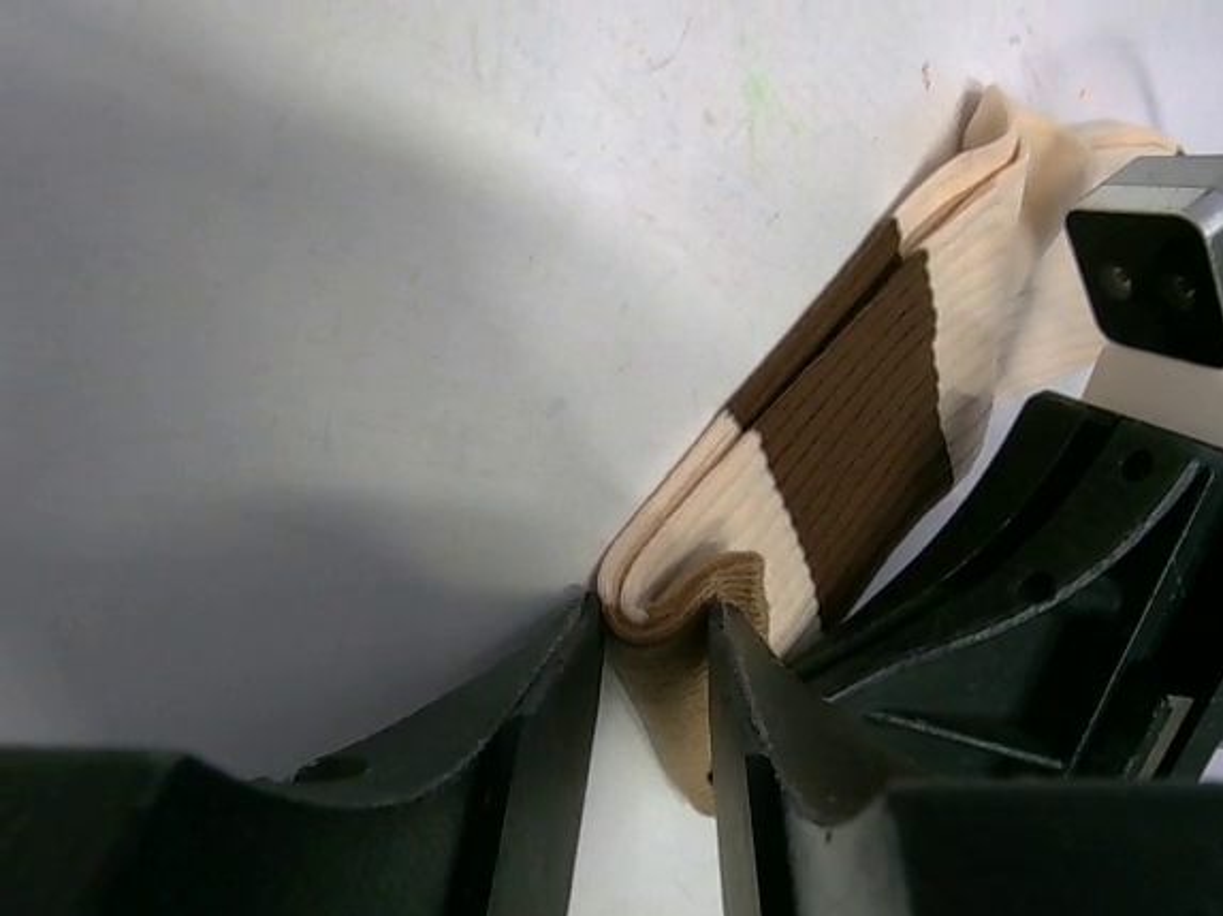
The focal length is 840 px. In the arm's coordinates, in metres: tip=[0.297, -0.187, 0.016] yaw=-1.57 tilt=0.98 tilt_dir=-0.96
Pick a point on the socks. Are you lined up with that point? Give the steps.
Socks: pixel (854, 404)
Where the gripper would land if lowered straight down: (623, 607)
Offset right in the image ≈ 0.074 m
Offset up in the image ≈ 0.024 m
Image right, in the arm's axes = (cos(yaw), sin(yaw)) = (cos(-1.57), sin(-1.57)) = (0.001, -1.000)
Image up, in the arm's axes = (-sin(yaw), cos(yaw)) = (1.000, 0.001)
Move = offset right · image right + offset up · image up = 0.074 · (0.001, -1.000) + 0.024 · (1.000, 0.001) = (0.024, -0.074) m
New position = tip + move = (0.297, -0.187) + (0.024, -0.074) = (0.321, -0.261) m
Length of the move = √(0.024² + (-0.074)²) = 0.078 m
Lined up (within 0.02 m)? 0.078 ≥ 0.02, so no
